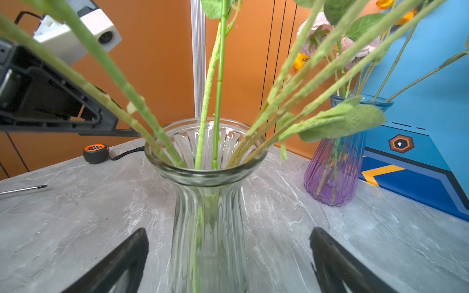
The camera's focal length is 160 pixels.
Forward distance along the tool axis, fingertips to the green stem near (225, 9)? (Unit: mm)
127
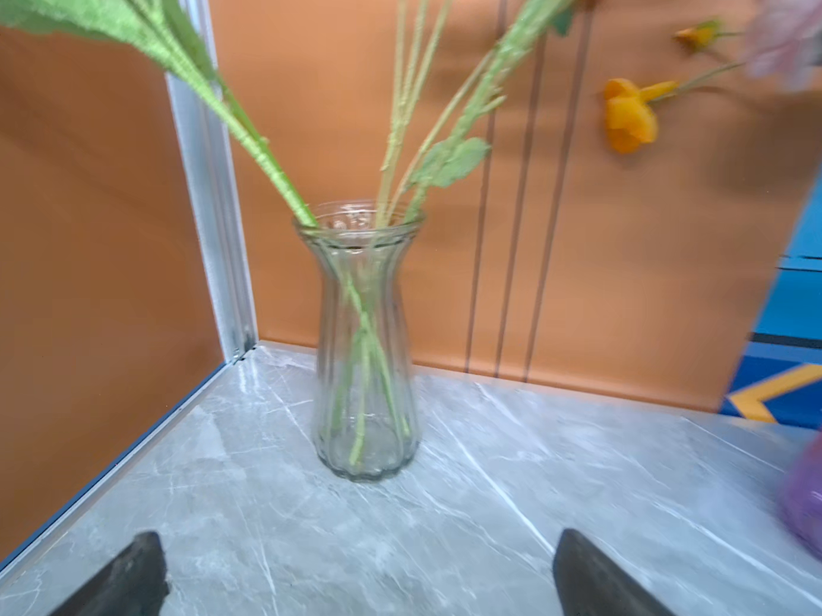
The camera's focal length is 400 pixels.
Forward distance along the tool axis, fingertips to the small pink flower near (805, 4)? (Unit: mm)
193
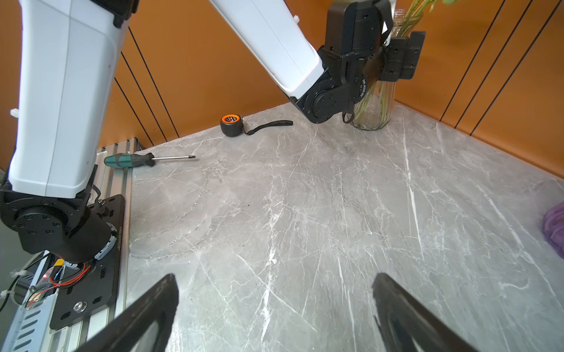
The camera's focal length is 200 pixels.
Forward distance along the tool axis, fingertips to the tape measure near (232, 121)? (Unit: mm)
432
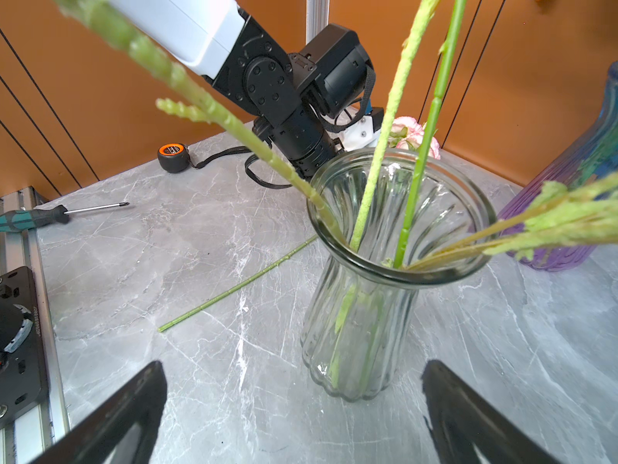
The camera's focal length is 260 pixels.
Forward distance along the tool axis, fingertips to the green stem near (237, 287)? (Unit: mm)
218
